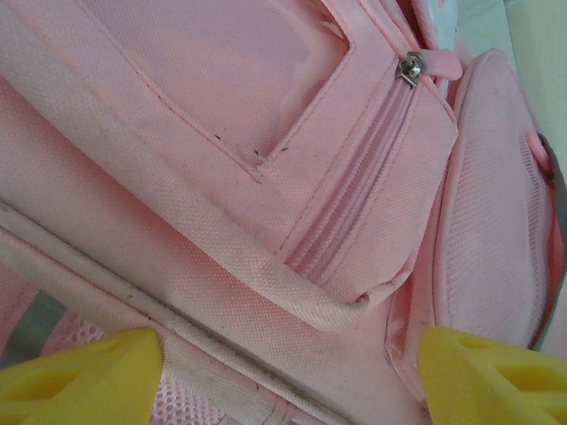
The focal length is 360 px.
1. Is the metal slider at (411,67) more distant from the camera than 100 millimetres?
yep
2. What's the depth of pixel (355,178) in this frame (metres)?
Roughly 0.121 metres from the viewpoint.
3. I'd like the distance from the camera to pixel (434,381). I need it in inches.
3.3 inches.
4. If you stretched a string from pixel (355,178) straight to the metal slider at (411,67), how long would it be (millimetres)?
I get 57 millimetres.
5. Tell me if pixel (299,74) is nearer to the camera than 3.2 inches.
nope
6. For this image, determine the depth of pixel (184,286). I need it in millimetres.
93 millimetres, roughly.
